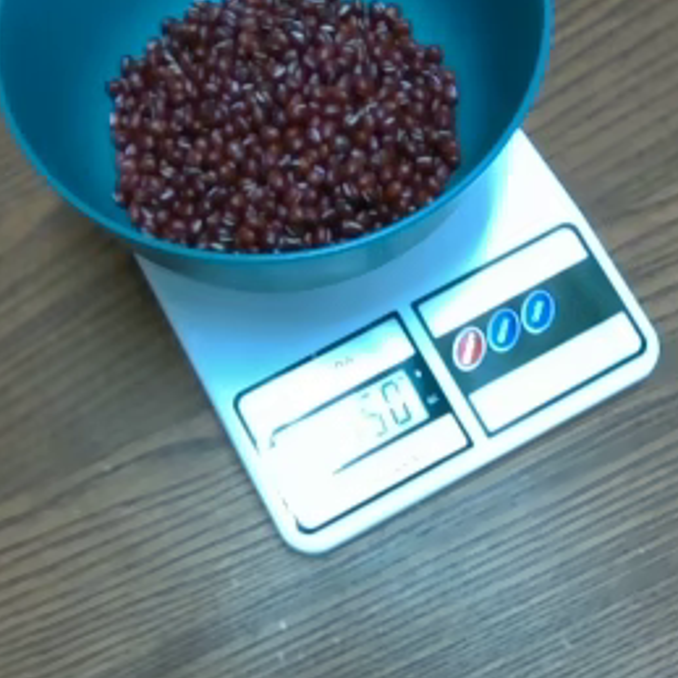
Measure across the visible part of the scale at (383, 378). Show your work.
True size ≈ 15.1 cm
Edges: (218, 415), (584, 223)
Size in pixels = sqrt((584 - 218)^2 + (415 - 223)^2) = 413 px
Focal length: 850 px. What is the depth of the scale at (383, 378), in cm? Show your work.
Distance from the camera = focal length * true size / size in pixels = 850 * 15.1 / 413 = 31.1 cm
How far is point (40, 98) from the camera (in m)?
0.271
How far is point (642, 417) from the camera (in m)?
0.312
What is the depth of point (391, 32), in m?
0.315
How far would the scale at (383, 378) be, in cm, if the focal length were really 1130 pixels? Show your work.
Distance from the camera = focal length * true size / size in pixels = 1130 * 15.1 / 413 = 41.3 cm
